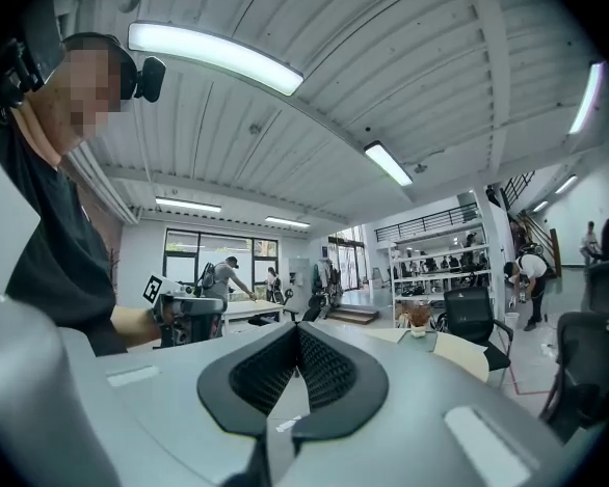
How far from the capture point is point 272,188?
2881mm

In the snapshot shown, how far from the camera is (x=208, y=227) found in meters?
4.22

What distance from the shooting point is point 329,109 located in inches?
53.50

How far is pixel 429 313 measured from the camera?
0.87 meters

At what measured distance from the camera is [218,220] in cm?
415.2

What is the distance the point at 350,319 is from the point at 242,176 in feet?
12.92

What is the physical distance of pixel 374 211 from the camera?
4.16 metres

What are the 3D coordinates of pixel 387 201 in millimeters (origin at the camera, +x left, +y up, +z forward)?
(-2119, 1066, 3710)

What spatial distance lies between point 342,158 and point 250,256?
4035 millimetres

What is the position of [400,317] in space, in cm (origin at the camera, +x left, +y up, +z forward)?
(-184.4, -139.2, 256.5)

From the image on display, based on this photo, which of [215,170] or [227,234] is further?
[227,234]

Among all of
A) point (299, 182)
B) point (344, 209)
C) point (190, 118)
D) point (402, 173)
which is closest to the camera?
point (190, 118)

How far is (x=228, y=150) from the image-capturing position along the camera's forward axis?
1780mm

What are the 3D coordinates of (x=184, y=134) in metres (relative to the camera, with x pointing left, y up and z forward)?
(1.415, 1.323, 1.348)

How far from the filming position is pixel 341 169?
96.30 inches

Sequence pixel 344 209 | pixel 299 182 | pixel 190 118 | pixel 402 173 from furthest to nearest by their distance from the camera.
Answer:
1. pixel 344 209
2. pixel 299 182
3. pixel 402 173
4. pixel 190 118

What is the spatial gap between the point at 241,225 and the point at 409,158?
4.49 meters

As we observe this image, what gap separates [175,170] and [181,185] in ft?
0.86

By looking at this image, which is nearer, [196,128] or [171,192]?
[196,128]

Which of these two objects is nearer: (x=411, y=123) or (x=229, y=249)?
(x=411, y=123)

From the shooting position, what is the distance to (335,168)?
7.885ft

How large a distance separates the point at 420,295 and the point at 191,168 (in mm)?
4805

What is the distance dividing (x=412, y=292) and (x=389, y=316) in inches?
39.73
